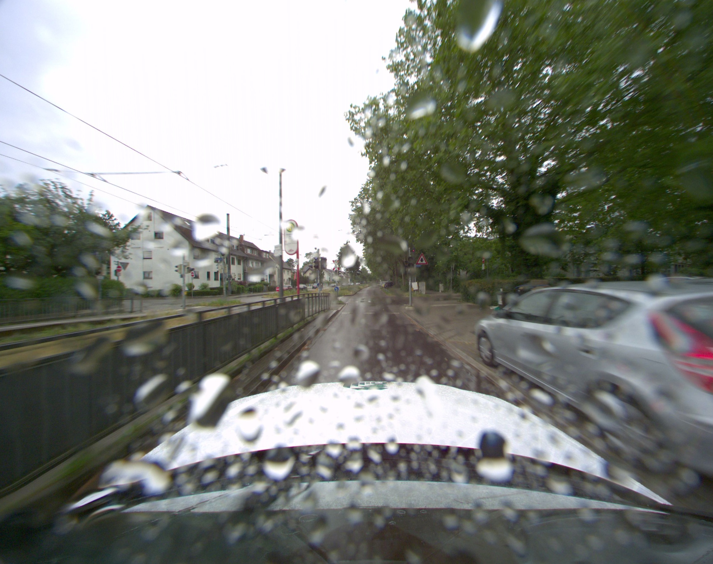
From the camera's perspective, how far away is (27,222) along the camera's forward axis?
1553 cm

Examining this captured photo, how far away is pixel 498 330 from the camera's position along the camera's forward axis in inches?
172

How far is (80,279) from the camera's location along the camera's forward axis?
18193 mm

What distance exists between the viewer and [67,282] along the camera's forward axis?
55.7 ft

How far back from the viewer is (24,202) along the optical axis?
50.9 feet

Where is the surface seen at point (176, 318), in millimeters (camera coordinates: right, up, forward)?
(-8509, -1715, 12249)

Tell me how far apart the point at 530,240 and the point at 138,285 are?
138ft

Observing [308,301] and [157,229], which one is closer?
[308,301]

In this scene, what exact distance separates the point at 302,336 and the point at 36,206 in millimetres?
23850

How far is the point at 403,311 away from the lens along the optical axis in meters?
14.0

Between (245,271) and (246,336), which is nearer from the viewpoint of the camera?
(246,336)

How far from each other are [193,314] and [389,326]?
1062 cm

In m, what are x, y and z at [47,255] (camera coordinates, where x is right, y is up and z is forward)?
(-20.40, 1.60, 17.33)

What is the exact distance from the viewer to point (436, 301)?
1904 centimetres

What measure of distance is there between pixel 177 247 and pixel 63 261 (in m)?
19.3

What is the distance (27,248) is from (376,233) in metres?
30.8

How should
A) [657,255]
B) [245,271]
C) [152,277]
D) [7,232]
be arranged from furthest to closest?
1. [245,271]
2. [152,277]
3. [657,255]
4. [7,232]

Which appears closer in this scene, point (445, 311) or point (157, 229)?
point (445, 311)

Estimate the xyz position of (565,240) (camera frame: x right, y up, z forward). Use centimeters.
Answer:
(2784, 540, 3644)

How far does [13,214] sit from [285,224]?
17.0 metres

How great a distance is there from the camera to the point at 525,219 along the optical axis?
12.6m

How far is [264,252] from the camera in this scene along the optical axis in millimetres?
64331

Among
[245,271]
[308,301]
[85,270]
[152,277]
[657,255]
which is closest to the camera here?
[308,301]
